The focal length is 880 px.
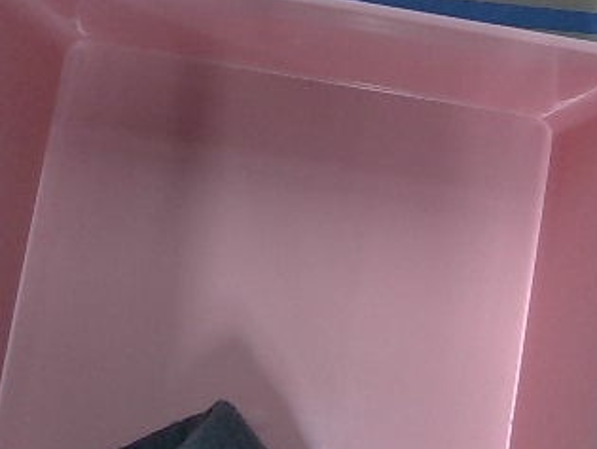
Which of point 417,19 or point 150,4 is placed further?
point 150,4

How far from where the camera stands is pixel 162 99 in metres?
0.396

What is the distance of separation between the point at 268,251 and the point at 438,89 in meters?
0.104

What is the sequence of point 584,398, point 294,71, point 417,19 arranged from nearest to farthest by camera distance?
point 417,19 → point 584,398 → point 294,71

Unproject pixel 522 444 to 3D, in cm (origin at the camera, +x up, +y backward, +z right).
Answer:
(-9.5, -37.9, 9.6)

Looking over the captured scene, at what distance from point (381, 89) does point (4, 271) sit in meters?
0.180

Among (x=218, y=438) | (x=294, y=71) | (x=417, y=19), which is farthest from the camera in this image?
(x=294, y=71)

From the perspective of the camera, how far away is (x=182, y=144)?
1.297 ft

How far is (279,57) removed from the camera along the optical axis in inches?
14.73

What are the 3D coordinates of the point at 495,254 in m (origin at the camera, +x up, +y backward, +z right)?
(-0.014, -0.393, 0.089)

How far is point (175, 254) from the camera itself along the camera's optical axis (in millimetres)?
395

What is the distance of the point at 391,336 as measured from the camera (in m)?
0.393

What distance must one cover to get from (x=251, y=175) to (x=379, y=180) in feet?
0.190

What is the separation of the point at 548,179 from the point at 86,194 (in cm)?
20.7

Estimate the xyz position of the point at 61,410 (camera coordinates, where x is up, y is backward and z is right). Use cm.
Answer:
(-8.0, -39.6, -10.2)

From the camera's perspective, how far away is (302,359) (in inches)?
15.51

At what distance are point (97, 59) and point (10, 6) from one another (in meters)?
0.068

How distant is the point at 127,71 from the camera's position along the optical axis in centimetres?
39.6

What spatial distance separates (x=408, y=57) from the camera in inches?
13.32

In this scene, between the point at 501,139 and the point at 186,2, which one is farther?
the point at 501,139

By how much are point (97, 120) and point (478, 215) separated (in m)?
0.176

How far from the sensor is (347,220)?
0.394m

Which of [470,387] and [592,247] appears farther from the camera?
[470,387]
